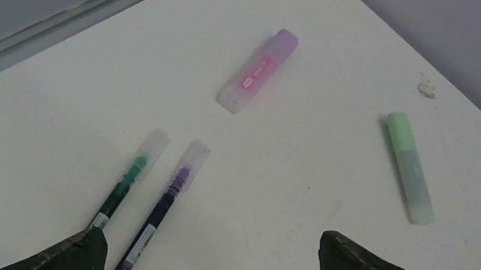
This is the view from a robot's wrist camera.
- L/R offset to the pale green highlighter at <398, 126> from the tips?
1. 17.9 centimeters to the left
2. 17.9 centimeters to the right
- 2
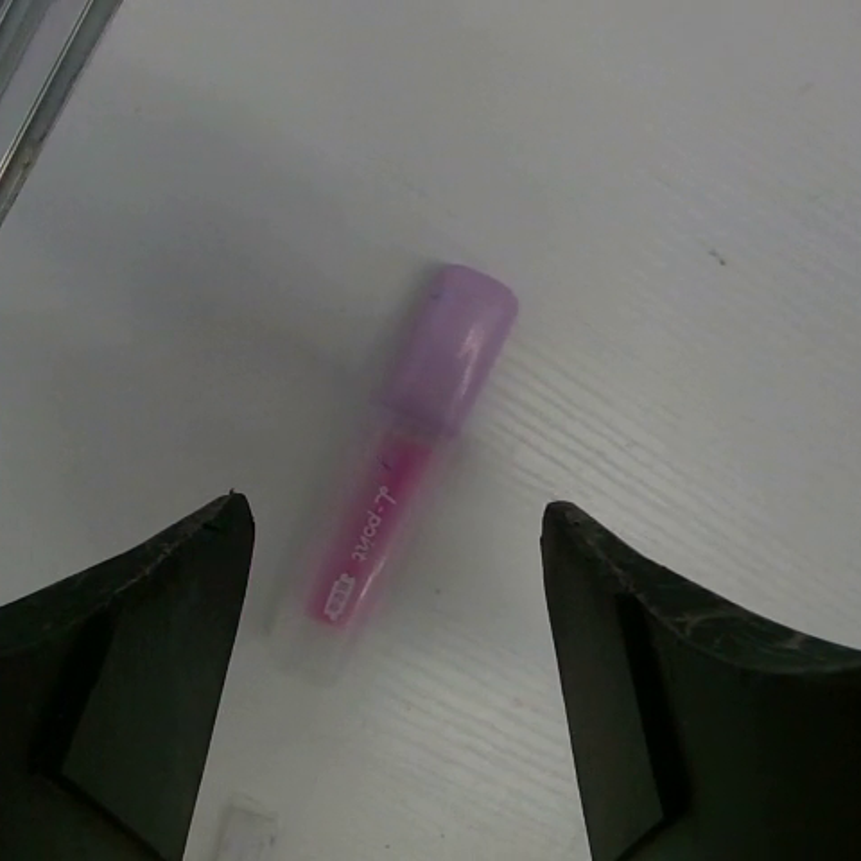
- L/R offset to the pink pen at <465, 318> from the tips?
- 1.7 centimeters to the right
